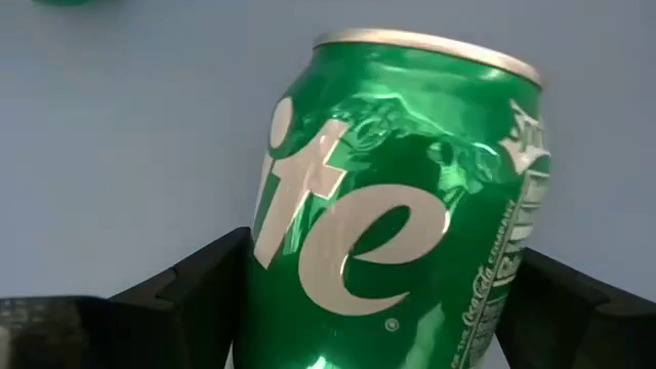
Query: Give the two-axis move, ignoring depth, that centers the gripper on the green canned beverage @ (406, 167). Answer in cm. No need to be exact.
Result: right by 0; up by 4
